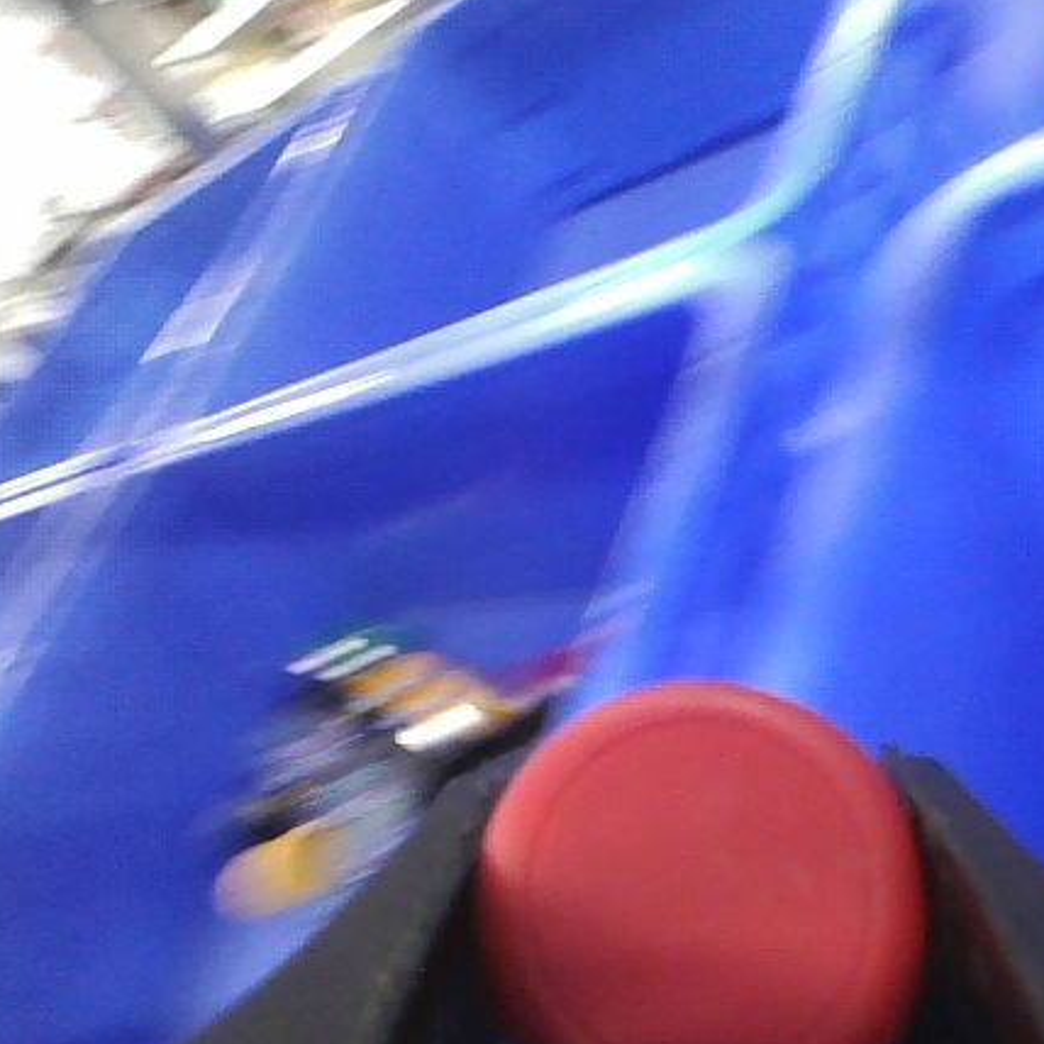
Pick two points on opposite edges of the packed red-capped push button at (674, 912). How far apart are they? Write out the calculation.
Actual size: about 3.4 cm
Edge pixels: (481, 912), (923, 912)
Size in the image = 923 - 481 = 442 px
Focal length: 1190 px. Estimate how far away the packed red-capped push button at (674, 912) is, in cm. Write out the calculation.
Distance from the camera = focal length * actual size / size in the image = 1190 * 3.4 / 442 = 9.2 cm
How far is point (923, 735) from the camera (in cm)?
26.2
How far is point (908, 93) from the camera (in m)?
0.392
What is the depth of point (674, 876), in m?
0.091
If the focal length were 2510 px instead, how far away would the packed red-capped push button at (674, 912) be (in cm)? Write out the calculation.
Distance from the camera = focal length * actual size / size in the image = 2510 * 3.4 / 442 = 19.3 cm
